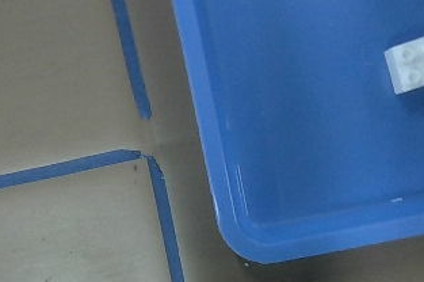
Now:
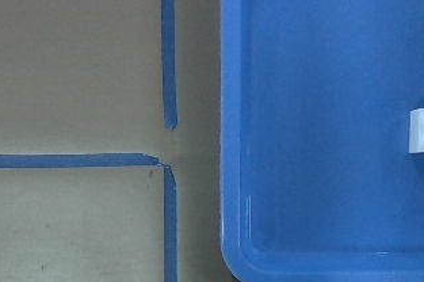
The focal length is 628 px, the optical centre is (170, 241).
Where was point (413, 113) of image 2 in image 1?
[388, 52]
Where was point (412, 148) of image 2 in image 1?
[396, 89]
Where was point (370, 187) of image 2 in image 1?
[359, 138]
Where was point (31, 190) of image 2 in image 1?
[20, 206]
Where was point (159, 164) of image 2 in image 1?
[141, 157]
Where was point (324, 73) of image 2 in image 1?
[290, 31]
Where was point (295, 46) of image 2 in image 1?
[255, 10]
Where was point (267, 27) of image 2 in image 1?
out of view
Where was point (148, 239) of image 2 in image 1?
[144, 233]
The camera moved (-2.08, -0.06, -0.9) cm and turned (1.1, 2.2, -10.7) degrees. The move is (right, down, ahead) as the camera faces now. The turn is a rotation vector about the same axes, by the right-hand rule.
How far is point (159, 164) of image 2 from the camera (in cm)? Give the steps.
Same point in image 1: (141, 157)
Lens distortion: small
Corrected for the turn = (141, 157) rotated by (-1.1, -2.2, 10.7) degrees = (132, 163)
Disparity in x = 132 − 159 = -27 px
Pixels from centre = 132 − 170 = -38 px
Depth = (focal length × move right − pixels from centre × move ahead) / disparity = (628 × (-2.08) − (-38) × (-0.9)) / (-27) = (-1306.24 − 34.2) / (-27) = -1340.44 / (-27) = 49.6 cm
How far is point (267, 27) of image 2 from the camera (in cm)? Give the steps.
Same point in image 1: out of view, so can't triangulate
Depth ≈ 47.5 cm
